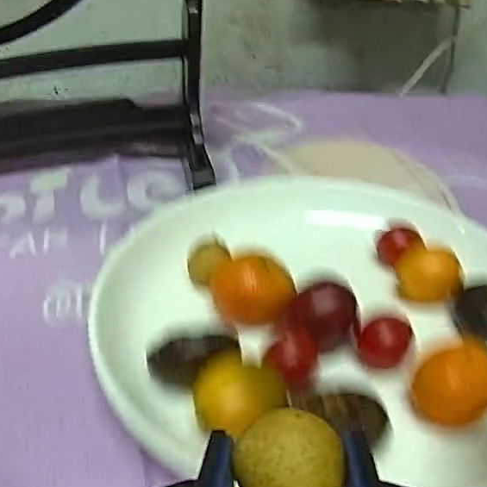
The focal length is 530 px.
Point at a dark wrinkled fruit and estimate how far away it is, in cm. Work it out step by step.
Position in the image: (172, 363)
Opposite edges: (158, 378), (221, 334)
Apparent size = √((221 − 158)² + (378 − 334)²) = 77 px
Actual size ≈ 3.4 cm
Depth = focal length × actual size ÷ apparent size = 530 × 3.4 ÷ 77 = 23.4 cm
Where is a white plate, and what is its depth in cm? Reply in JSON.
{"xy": [321, 227], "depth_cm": 34.9}
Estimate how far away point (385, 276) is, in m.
0.328
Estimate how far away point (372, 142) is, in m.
0.458
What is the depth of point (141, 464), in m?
0.215
